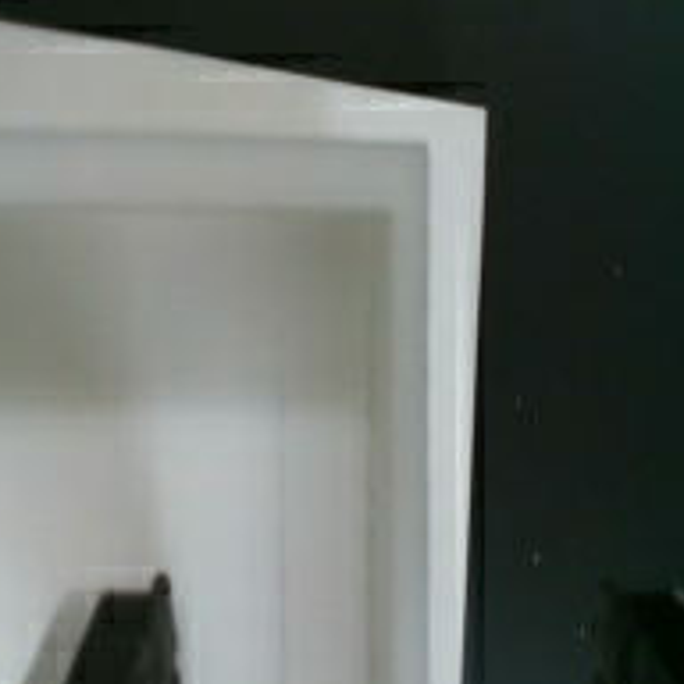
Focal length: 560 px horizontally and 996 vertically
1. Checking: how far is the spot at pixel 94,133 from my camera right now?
14.5cm
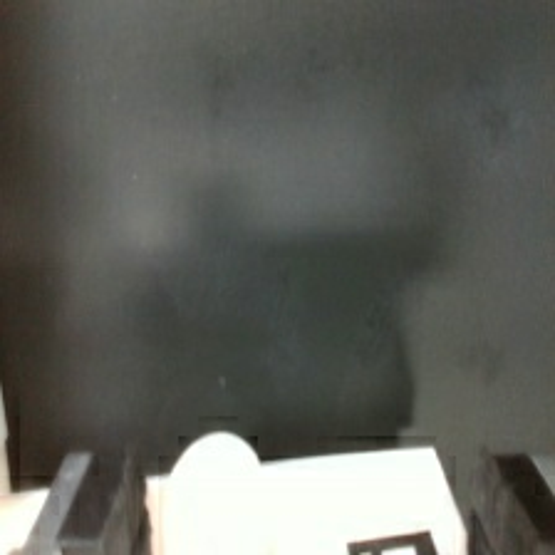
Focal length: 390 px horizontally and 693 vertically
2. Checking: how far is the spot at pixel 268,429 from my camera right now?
10.7cm
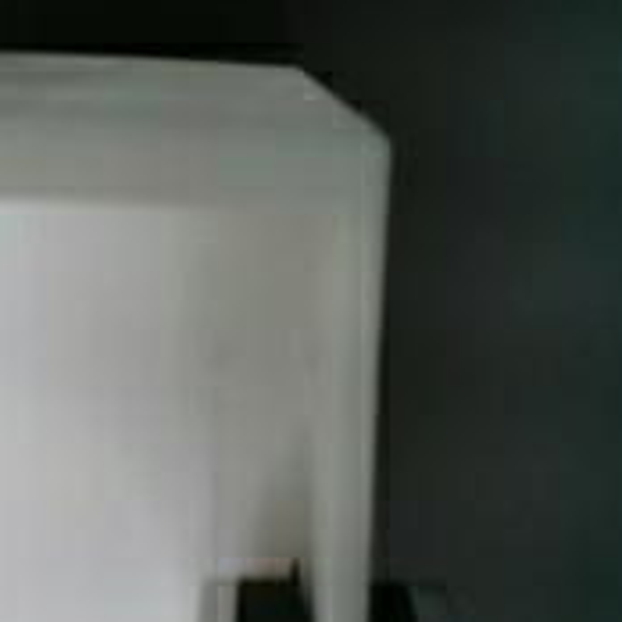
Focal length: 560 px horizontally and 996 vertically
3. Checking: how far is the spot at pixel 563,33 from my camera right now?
17.4cm
